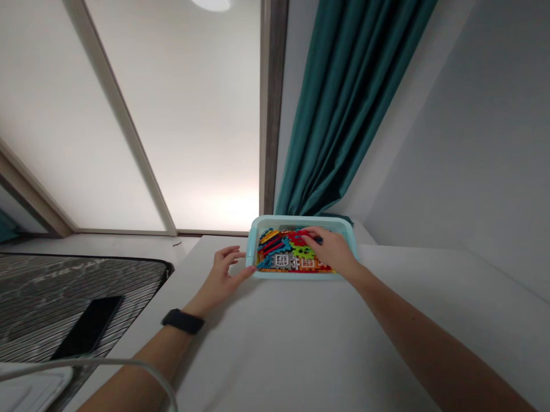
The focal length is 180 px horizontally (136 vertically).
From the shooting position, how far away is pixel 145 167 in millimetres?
1156

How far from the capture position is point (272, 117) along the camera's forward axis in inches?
33.92

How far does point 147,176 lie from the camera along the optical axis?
1.213 m

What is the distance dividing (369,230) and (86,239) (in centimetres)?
235.9

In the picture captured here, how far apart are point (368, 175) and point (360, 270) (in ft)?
3.265

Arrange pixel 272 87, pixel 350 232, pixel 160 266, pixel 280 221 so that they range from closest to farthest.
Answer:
pixel 350 232, pixel 280 221, pixel 160 266, pixel 272 87

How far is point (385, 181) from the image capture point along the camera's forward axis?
1.044 meters

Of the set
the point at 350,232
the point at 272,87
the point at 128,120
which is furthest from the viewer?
the point at 128,120

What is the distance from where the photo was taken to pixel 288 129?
89.3 centimetres

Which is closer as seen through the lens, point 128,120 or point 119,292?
point 119,292

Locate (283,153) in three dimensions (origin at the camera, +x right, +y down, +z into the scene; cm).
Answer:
(5.0, -38.6, 98.0)

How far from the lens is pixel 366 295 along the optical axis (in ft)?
0.939

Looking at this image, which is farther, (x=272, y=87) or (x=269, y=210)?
(x=269, y=210)

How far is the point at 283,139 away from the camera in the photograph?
933 mm

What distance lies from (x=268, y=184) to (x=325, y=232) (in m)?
0.811

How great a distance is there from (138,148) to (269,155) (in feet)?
2.466

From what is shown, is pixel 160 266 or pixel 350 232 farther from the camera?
pixel 160 266

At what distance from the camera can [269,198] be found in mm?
1190

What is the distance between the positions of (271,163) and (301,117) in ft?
1.163

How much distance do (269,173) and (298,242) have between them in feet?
2.445

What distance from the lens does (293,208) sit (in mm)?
1065

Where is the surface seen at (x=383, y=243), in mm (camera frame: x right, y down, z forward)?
(718, 326, 1154)

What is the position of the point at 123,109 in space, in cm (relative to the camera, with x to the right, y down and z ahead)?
(-73.5, -62.4, 90.2)
